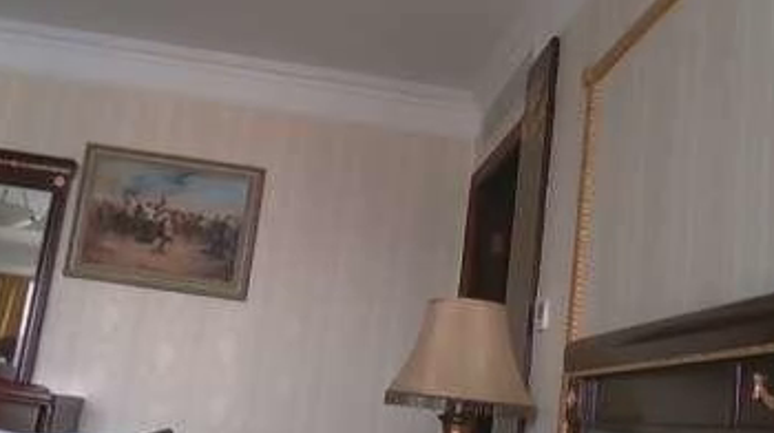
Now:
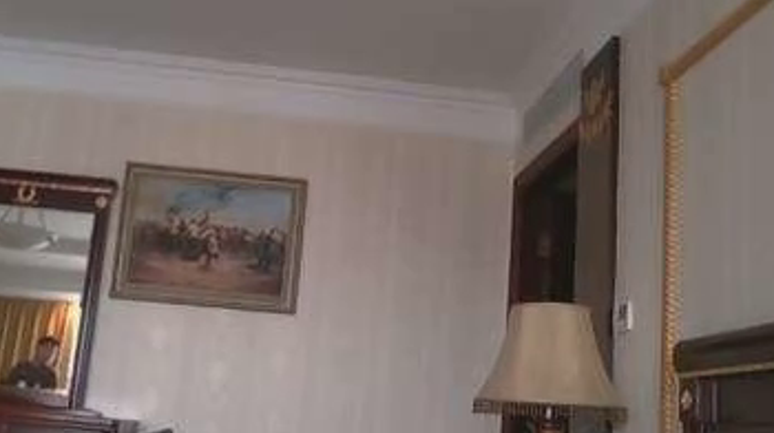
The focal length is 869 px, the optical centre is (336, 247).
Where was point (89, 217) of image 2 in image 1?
[47, 195]
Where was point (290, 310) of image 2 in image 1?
[241, 296]
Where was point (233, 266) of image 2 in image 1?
[186, 250]
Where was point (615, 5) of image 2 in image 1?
[557, 6]
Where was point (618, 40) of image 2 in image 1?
[557, 41]
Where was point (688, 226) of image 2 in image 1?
[596, 227]
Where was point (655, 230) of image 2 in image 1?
[571, 231]
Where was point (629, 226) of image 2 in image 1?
[552, 226]
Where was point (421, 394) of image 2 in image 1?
[366, 386]
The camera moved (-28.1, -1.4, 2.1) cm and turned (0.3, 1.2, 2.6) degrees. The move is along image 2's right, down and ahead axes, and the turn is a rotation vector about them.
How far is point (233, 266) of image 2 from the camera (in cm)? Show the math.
Match in image 1: (186, 250)
Lens distortion: small
Without the rotation = (186, 250) rotated by (-0.3, -1.2, -2.6) degrees = (168, 262)
Disparity in x = 168 - 233 = -65 px
Pixels from centre = 168 - 336 = -168 px
Depth = (focal length * move right - pixels from centre * move ahead) / disparity = (869 * (-28.1) - (-168) * 2.1) / (-65) = (-24418.9 - (-352.8)) / (-65) = -24066.1 / (-65) = 370.2 cm
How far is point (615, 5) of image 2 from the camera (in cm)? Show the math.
Match in image 1: (557, 6)
Lens distortion: small
Without the rotation = (557, 6) rotated by (-0.3, -1.2, -2.6) degrees = (526, 3)
Disparity in x = 526 - 615 = -89 px
Pixels from centre = 526 - 336 = 190 px
Depth = (focal length * move right - pixels from centre * move ahead) / disparity = (869 * (-28.1) - 190 * 2.1) / (-89) = (-24418.9 - 399) / (-89) = -24817.9 / (-89) = 278.9 cm
